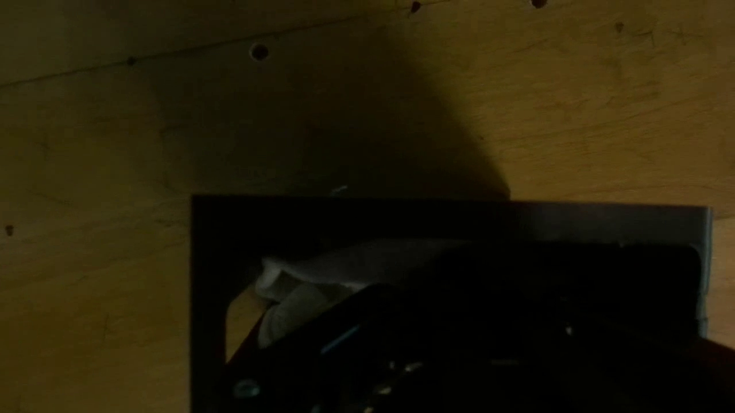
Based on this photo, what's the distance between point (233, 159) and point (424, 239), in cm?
Best guess: 13.7 cm.
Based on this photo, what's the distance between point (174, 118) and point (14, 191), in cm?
Best guess: 9.6 cm.
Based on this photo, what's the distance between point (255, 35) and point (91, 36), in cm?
Best guess: 8.8 cm.
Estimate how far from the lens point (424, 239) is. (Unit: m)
It's roughly 0.143 m from the lens.
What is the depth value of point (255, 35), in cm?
Around 23.3 cm.
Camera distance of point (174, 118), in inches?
That's 9.2 in.
